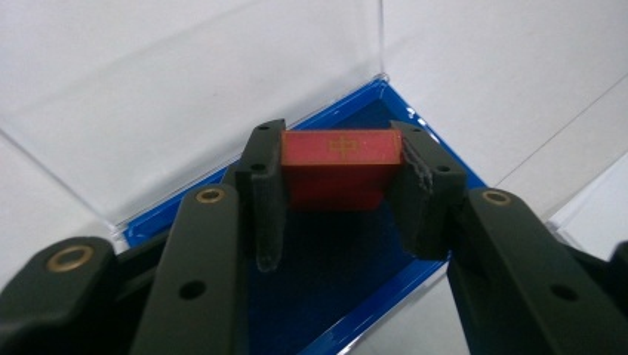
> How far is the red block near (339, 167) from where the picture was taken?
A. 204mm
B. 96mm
B
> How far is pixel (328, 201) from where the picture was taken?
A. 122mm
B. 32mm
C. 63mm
A
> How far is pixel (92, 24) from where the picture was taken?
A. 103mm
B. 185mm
B
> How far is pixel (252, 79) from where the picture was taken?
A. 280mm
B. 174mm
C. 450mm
B
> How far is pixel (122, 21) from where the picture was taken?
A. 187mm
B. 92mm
A
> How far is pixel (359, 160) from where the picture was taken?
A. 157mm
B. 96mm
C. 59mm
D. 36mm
B
